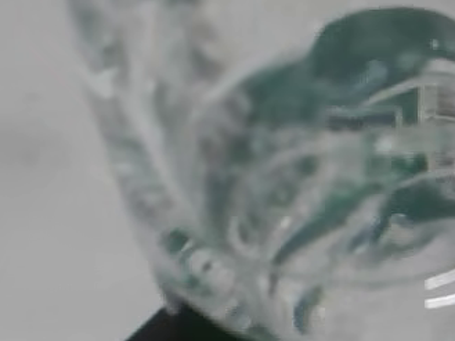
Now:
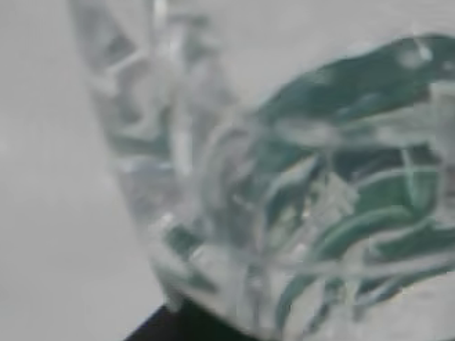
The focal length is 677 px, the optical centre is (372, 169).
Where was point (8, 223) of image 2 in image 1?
out of view
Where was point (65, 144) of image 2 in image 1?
hidden
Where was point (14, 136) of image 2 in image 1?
out of view
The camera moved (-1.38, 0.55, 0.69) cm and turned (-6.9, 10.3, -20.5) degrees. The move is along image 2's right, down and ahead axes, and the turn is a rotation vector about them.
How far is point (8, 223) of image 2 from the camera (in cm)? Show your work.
Same point in image 1: out of view, so can't triangulate
Depth by eye ≈ 20.6 cm
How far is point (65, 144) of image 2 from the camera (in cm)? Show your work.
Same point in image 1: hidden, so can't triangulate
Depth by eye ≈ 21.3 cm
